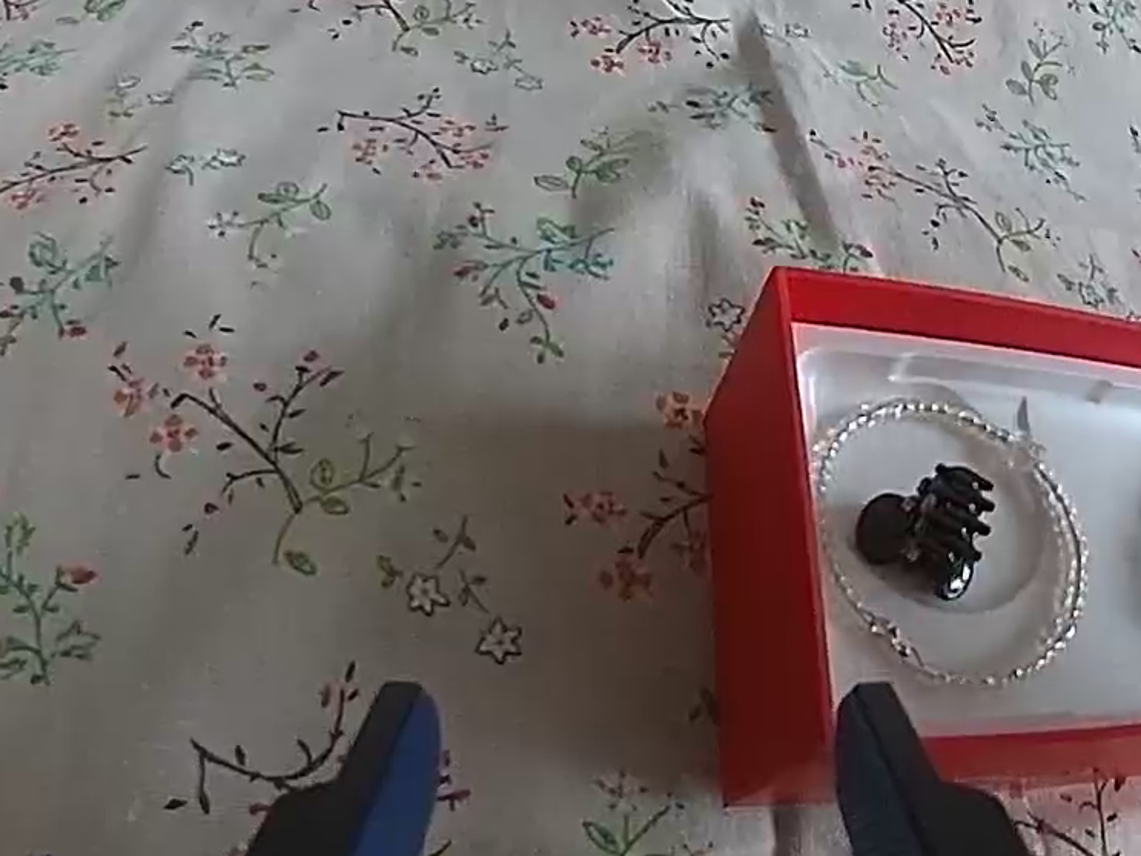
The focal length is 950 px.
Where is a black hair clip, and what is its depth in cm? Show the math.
Location: (922, 534)
Edge pixels: (904, 569), (956, 466)
Apparent size = sqrt((956 - 904)^2 + (569 - 466)^2) = 115 px
Real size ≈ 2.1 cm
Distance = focal length * real size / apparent size = 950 * 2.1 / 115 = 17.3 cm
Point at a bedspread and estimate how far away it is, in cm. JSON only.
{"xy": [154, 269], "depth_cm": 21.9}
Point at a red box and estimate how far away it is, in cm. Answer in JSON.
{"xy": [760, 520], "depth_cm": 17.5}
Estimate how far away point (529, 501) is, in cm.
20.7
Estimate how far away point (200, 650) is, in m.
0.175
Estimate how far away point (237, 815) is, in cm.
16.1
